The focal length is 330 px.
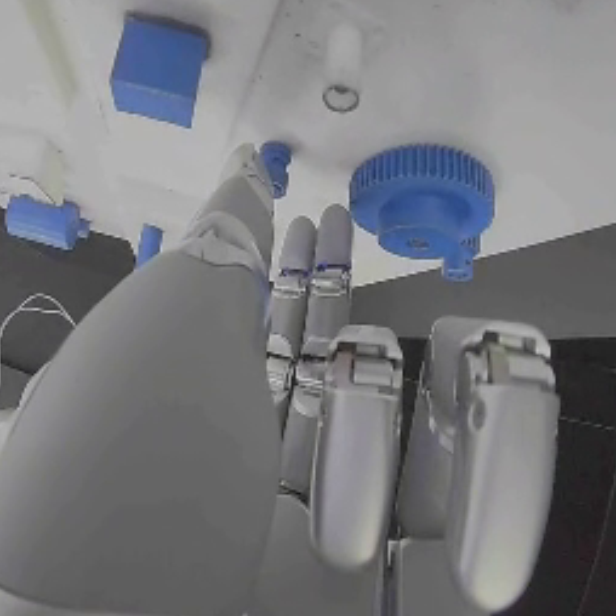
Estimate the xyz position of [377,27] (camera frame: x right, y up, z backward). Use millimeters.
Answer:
(21, 57, -75)

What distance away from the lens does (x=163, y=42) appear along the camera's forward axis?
6.4cm

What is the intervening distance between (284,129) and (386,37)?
5.3cm

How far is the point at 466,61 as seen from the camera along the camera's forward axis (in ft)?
0.258

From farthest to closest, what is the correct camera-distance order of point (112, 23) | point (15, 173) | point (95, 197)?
point (95, 197), point (15, 173), point (112, 23)

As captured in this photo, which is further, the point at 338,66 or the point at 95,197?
the point at 95,197

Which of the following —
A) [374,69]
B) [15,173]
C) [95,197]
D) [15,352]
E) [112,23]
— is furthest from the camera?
[15,352]

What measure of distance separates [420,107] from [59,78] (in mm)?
123

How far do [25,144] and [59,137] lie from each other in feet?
0.073

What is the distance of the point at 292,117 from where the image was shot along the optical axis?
113 mm

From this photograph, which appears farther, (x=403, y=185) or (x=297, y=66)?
(x=403, y=185)

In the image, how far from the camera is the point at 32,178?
0.402 feet

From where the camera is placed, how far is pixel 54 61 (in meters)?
0.073

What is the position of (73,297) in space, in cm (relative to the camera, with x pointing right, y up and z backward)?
(-76.7, 2.7, -89.3)

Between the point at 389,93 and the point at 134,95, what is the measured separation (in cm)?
7.5

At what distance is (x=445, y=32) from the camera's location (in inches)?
2.84

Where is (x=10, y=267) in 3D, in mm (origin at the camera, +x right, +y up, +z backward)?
(-1016, 112, -812)

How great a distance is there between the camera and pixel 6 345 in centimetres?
82.1

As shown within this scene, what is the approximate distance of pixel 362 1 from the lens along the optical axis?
0.223ft

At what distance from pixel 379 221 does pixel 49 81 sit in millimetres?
138

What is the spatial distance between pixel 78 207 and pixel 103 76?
190 mm

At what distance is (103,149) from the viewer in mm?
135

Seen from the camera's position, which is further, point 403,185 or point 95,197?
point 95,197
